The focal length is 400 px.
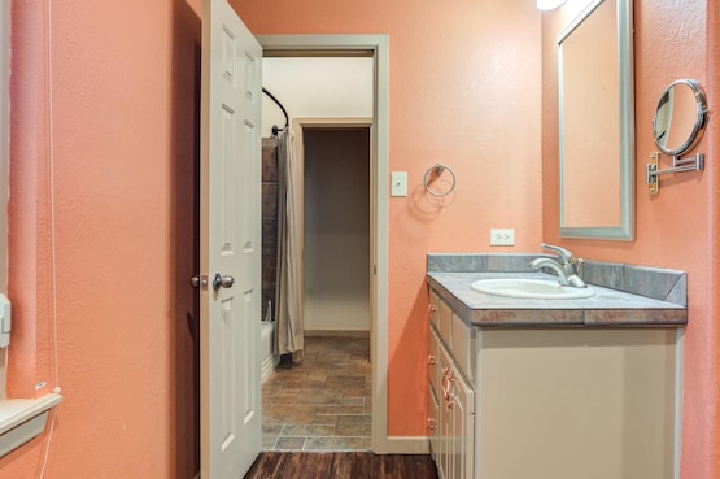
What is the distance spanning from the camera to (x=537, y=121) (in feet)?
6.59

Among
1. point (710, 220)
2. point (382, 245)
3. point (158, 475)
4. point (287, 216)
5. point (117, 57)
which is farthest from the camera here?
point (287, 216)

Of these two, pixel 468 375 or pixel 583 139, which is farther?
pixel 583 139

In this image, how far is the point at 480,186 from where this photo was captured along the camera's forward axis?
2.03 m

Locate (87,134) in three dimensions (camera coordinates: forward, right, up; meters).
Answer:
(1.07, -0.71, 0.27)

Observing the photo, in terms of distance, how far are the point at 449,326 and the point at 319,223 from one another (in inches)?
118

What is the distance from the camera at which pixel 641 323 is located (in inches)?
42.8

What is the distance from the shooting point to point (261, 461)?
6.50 ft

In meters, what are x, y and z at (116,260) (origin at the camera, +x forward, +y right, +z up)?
(1.19, -0.70, -0.06)

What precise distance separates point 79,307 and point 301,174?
2.69 meters

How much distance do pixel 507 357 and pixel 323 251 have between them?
3.32 m

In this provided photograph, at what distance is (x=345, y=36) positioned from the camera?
201cm

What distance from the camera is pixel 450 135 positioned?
6.63 ft

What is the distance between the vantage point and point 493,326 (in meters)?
1.11

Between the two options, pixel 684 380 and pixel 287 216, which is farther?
pixel 287 216

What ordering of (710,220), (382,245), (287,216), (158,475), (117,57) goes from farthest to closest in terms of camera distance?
1. (287,216)
2. (382,245)
3. (158,475)
4. (117,57)
5. (710,220)

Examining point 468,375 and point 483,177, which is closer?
point 468,375

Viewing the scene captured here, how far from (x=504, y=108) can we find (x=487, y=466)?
5.31ft

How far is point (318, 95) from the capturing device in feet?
11.4

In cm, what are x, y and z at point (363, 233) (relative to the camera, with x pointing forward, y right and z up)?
(433, 5, 7)

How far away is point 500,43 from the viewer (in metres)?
2.00

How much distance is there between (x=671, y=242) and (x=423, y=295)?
3.55ft

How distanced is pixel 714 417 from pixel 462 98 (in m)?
1.59
